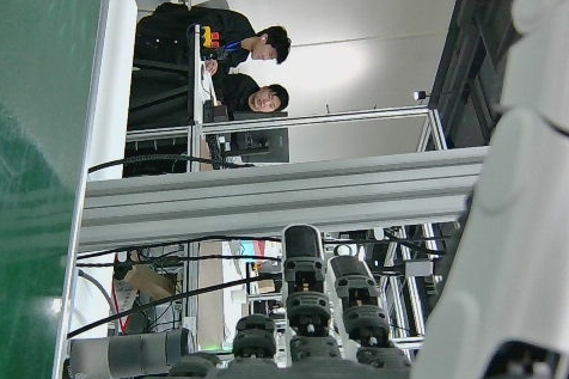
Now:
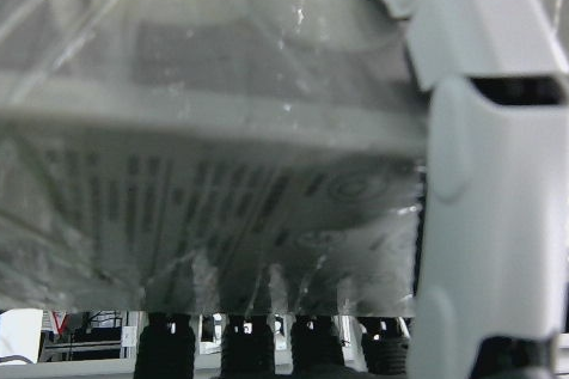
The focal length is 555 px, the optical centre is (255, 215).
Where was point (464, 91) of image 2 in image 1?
moved
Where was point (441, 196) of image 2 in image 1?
moved
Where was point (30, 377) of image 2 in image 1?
[123, 186]
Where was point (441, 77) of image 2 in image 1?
moved
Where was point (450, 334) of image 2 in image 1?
moved
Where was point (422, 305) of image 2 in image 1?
on the gripper
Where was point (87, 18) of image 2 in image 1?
out of view
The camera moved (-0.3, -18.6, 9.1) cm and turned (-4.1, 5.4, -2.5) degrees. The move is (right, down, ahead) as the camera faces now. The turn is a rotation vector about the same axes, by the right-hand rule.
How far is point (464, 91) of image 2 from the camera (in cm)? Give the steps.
Same point in image 1: it moved, so can't triangulate
Depth by eye ≈ 7.8 cm
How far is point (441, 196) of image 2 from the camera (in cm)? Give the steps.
Same point in image 1: it moved, so can't triangulate
Depth by eye ≈ 8.1 cm
